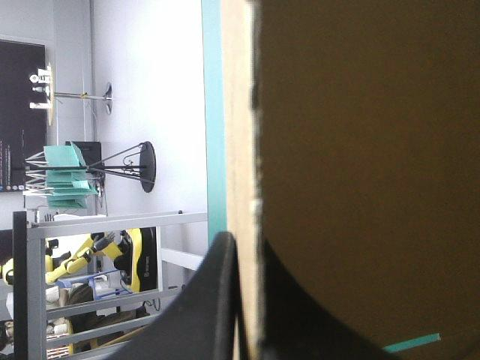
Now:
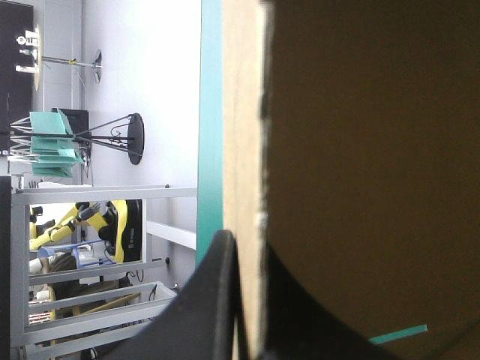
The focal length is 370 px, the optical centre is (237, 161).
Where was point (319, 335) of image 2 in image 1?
on the gripper
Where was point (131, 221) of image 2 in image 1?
[146, 249]
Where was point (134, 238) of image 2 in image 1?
[149, 267]
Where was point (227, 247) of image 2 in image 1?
on the gripper
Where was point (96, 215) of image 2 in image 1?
[111, 245]
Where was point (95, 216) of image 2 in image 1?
[110, 246]
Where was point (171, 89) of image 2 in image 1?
[179, 116]
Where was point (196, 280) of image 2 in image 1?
on the gripper
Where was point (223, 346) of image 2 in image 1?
on the gripper
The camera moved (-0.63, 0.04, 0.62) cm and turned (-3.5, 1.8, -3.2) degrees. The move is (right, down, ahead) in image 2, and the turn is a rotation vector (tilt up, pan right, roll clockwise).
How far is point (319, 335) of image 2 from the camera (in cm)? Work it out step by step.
In image 1: it moves with the camera, so can't triangulate
Depth by eye ≈ 6.4 cm
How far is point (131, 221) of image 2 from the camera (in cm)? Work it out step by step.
In image 1: (146, 249)
Lens distortion: small
With the camera's turn undone = (146, 249) rotated by (3.5, -1.8, 3.2) degrees = (131, 221)
Parallax in x = 131 − 131 = 0 px, too small to triangulate
Depth by eye ≈ 263.6 cm
